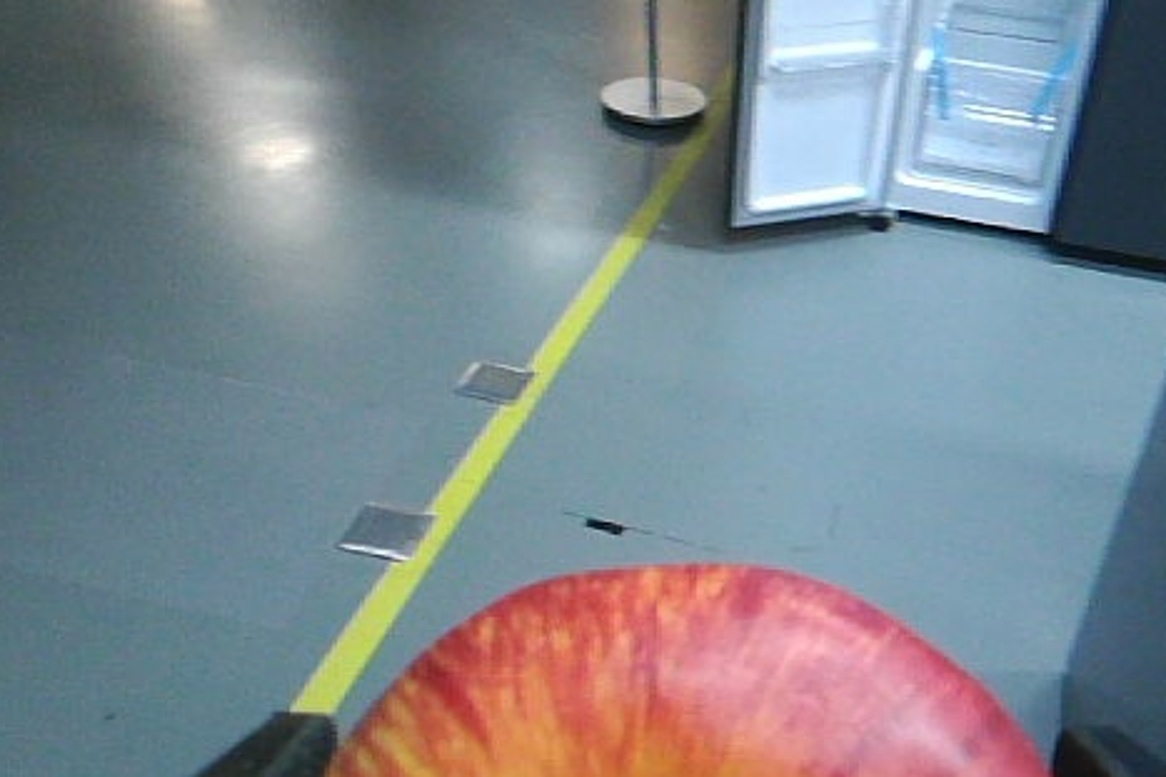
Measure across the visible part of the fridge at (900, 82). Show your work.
True span ≈ 73.5 cm
Endpoints: (739, 80), (1083, 86)
Span in the image = √((1083 - 739)² + (86 - 80)²) = 344 px
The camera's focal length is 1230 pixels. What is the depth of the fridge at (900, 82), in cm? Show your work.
Distance from the camera = focal length · true span / span in the image = 1230 · 73.5 / 344 = 262.8 cm
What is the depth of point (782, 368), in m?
2.319
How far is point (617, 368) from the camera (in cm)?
229.4
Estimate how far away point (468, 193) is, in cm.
283.4
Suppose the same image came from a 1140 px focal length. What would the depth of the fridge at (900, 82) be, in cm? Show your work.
Distance from the camera = focal length · true span / span in the image = 1140 · 73.5 / 344 = 243.6 cm
